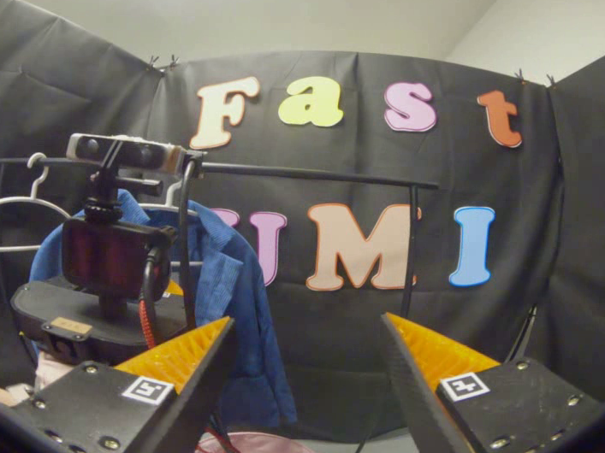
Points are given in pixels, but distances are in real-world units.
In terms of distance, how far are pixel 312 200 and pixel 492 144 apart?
701mm

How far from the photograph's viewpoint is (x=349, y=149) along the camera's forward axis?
863 mm

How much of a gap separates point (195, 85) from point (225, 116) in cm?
29.8

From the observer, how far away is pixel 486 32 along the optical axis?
1.279 metres

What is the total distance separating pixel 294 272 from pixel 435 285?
45.8cm

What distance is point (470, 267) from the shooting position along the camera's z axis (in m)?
0.755

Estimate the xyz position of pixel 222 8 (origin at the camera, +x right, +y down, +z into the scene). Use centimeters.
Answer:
(-63.9, -189.9, 139.1)

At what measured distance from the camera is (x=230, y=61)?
3.316 feet

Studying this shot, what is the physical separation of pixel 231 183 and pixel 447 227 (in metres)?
0.744

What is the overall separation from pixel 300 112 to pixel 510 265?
0.977 metres

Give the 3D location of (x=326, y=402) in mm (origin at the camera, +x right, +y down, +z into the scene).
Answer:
(83, 736, 803)

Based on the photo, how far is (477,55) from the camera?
1447 mm

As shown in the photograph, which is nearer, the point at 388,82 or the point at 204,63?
the point at 388,82

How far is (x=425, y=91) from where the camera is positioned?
33.15 inches

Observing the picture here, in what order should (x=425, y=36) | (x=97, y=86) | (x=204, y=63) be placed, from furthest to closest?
(x=425, y=36)
(x=204, y=63)
(x=97, y=86)

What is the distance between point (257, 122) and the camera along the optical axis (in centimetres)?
93.4

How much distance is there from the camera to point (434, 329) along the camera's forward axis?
778 millimetres

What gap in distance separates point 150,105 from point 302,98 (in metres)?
0.727

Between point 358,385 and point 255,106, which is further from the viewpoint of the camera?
point 255,106

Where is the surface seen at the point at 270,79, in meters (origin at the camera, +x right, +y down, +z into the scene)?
(-0.133, -0.682, 0.960)

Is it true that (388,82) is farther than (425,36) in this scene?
No

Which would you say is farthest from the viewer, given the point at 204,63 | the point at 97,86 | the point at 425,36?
the point at 425,36

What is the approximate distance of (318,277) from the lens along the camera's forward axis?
84.2 cm
